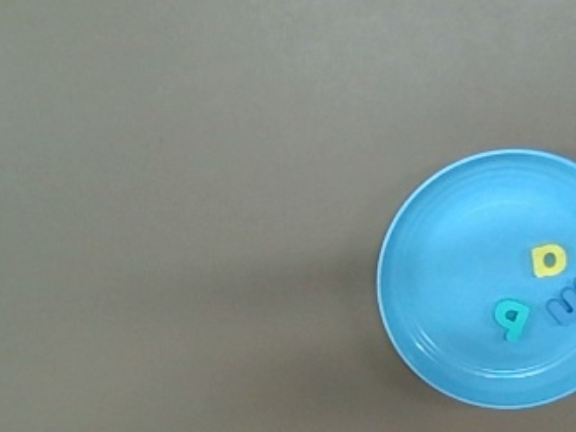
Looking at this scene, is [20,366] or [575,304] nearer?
[575,304]

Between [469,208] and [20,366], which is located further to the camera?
[20,366]

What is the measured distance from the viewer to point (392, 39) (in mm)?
490

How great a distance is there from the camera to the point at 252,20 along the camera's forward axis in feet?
1.657

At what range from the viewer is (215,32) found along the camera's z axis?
0.511 m

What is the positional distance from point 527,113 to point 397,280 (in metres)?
0.155

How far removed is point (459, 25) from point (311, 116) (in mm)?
124

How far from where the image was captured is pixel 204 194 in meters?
0.528

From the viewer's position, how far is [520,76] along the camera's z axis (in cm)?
47.8

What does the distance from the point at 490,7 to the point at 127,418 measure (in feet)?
1.387

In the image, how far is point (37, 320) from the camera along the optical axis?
0.565 m

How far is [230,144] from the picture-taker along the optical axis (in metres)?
0.520

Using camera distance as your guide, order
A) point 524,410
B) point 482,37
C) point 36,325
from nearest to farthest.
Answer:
point 482,37
point 524,410
point 36,325

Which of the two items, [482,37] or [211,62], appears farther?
[211,62]

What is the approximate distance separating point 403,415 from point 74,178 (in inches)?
12.19

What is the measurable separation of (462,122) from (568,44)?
0.304ft

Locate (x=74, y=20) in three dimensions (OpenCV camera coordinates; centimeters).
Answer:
(-14.9, -13.9, 52.6)

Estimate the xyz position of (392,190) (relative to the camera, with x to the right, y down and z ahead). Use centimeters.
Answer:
(7.8, -1.9, 50.4)

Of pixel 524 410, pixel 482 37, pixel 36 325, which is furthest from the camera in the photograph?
pixel 36 325

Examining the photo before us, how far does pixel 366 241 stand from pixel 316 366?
10.7 centimetres

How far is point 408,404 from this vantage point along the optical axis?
0.525 meters

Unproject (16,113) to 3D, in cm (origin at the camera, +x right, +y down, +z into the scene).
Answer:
(-19.5, -7.4, 54.3)

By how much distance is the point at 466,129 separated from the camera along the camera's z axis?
0.489m
